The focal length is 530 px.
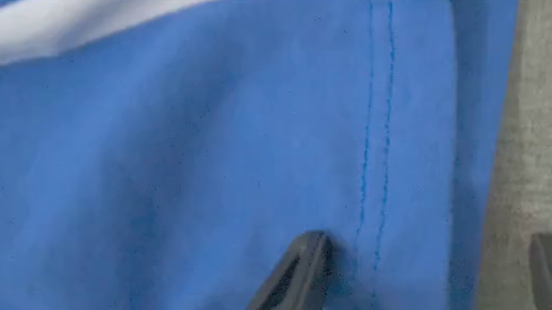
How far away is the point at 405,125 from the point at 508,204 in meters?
0.03

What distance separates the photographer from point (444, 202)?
0.345ft

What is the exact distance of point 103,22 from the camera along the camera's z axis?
6.17 inches

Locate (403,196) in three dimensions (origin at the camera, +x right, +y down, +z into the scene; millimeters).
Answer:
(26, 8, 110)

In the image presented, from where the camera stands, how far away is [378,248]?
0.363 ft

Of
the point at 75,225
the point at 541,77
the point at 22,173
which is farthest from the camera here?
the point at 22,173

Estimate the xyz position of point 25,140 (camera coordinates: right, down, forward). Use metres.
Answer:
(-0.067, -0.003, 0.171)

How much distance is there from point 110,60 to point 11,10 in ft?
0.10

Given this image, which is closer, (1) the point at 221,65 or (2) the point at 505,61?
(2) the point at 505,61

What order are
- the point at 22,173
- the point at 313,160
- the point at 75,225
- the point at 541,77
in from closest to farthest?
the point at 541,77 → the point at 313,160 → the point at 75,225 → the point at 22,173

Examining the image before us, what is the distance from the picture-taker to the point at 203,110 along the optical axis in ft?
0.46

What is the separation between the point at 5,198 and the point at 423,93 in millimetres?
121

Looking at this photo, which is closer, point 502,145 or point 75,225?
point 502,145

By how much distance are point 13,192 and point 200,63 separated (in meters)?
0.07

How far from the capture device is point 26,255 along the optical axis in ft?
0.51

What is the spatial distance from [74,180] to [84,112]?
0.02m

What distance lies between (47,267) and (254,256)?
0.05 m

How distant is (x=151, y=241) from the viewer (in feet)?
0.47

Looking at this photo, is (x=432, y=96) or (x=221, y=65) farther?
(x=221, y=65)

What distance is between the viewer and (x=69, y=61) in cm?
16.6

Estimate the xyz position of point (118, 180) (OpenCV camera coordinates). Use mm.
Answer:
(-37, 7, 145)

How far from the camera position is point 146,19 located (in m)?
0.15

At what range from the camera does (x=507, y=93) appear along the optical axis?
0.10m
